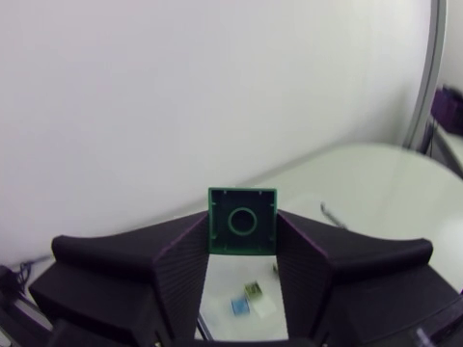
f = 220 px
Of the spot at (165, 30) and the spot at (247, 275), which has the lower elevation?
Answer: The spot at (247, 275) is lower.
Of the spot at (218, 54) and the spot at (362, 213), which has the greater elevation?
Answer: The spot at (218, 54) is higher.
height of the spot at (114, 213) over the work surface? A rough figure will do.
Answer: Its height is 6 cm.
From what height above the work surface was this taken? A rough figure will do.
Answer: The camera is at 47 cm.
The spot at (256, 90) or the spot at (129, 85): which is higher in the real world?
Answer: The spot at (129, 85) is higher.
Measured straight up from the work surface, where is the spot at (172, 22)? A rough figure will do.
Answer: It's 48 cm up.
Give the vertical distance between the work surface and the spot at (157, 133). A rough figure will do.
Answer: Its height is 25 cm.
